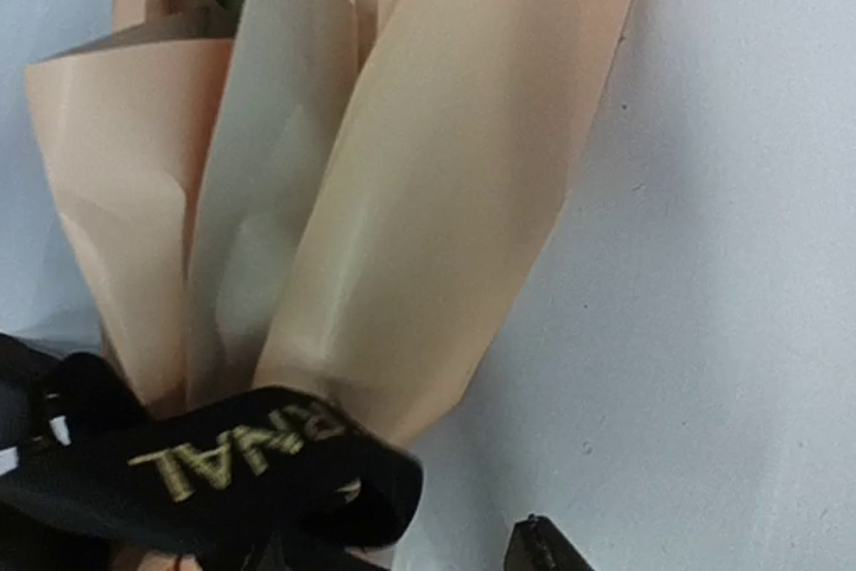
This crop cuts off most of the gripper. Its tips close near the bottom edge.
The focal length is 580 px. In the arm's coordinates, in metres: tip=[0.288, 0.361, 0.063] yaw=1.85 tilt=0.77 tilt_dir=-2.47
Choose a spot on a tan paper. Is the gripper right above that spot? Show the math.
Tan paper: at (482, 76)
Going straight down, the gripper lands at: (484, 487)
Error right in the picture ≈ 0.017 m
Error up in the picture ≈ 0.085 m
Picture right, in the arm's axes = (cos(yaw), sin(yaw)) = (cos(1.85), sin(1.85)) = (-0.276, 0.961)
Picture up, in the arm's axes = (-sin(yaw), cos(yaw)) = (-0.961, -0.276)
Move = error right × picture right + error up × picture up = 0.017 × (-0.276, 0.961) + 0.085 × (-0.961, -0.276) = (-0.086, -0.007) m
Target = tip + move = (0.288, 0.361) + (-0.086, -0.007) = (0.202, 0.354) m
Length of the move = √((-0.086)² + (-0.007)²) = 0.086 m
Lined up (within 0.02 m)? 0.086 ≥ 0.02, so no
